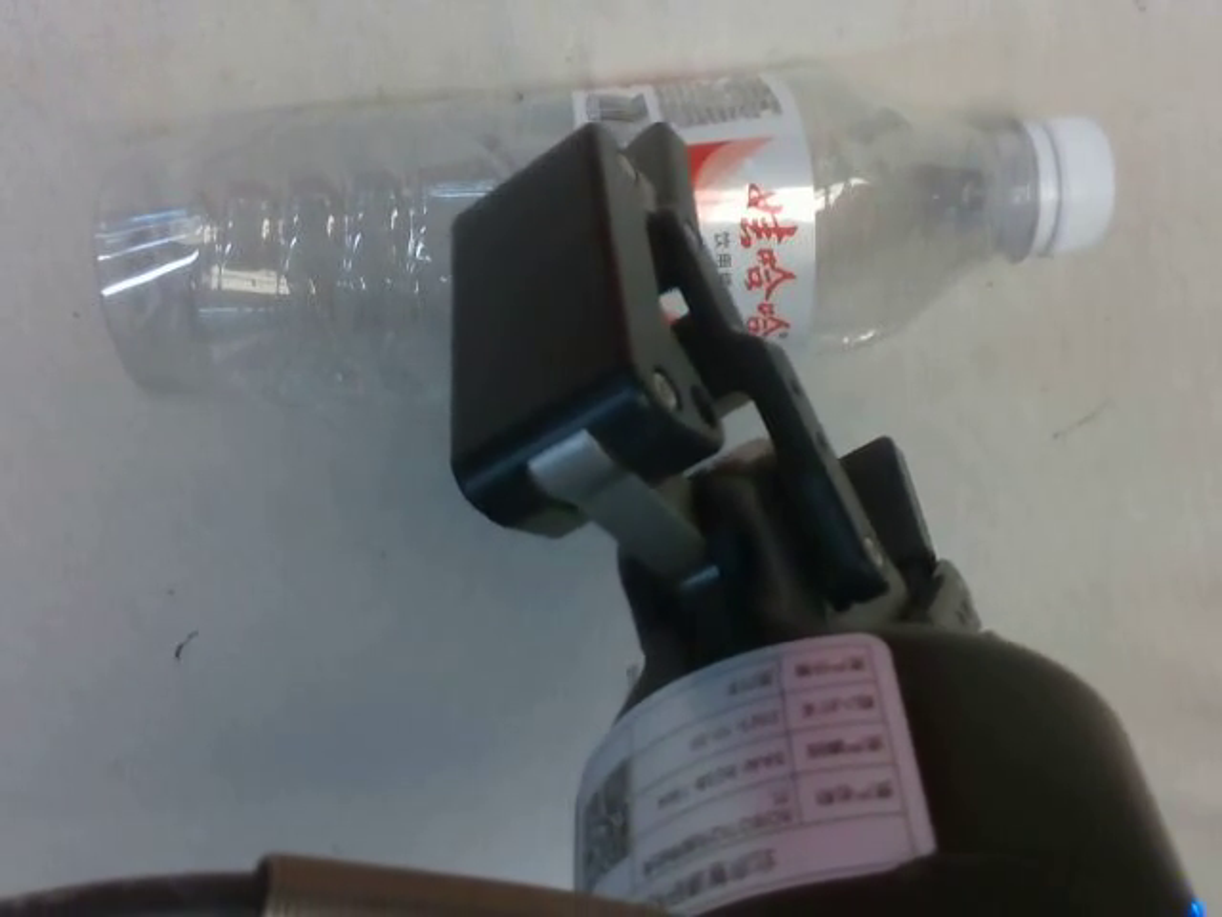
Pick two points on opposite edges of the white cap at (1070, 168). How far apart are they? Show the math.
Real span ≈ 2.9 cm
Endpoints: (1067, 119), (1075, 249)
Apparent span = √((1075 − 1067)² + (249 − 119)²) = 130 px
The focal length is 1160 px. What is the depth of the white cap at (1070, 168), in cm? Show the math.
Depth = focal length × real span ÷ apparent span = 1160 × 2.9 ÷ 130 = 25.9 cm
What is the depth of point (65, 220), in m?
0.30
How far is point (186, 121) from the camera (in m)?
0.28
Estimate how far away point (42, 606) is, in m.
0.38
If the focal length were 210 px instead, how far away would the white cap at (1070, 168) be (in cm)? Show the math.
Depth = focal length × real span ÷ apparent span = 210 × 2.9 ÷ 130 = 4.7 cm
